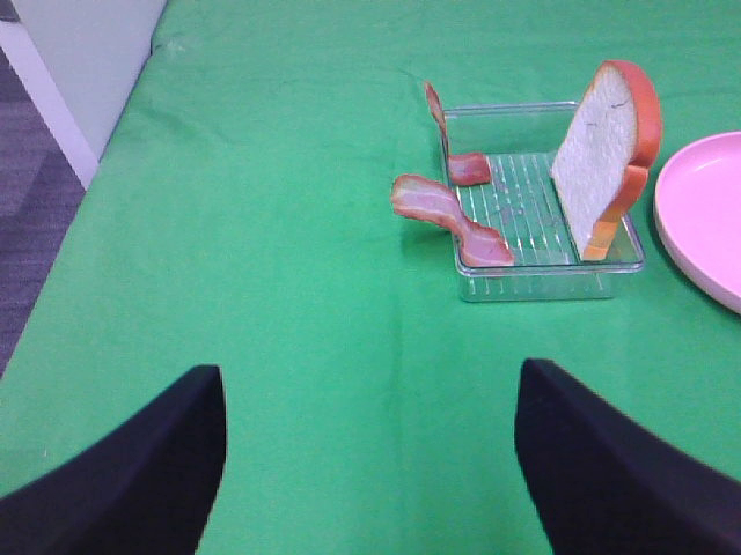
Prompt: To drag the bread seen at x=608, y=150 away from the centre of the photo, which way should it be pulled, right or left? Answer in JSON.
Response: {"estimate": "right"}

Prompt: As the camera sees it, on which side, left or right, is the bacon seen at x=423, y=199 free to be touched without a sideways swipe also catching the bread seen at x=608, y=150? Answer in JSON.
Response: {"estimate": "left"}

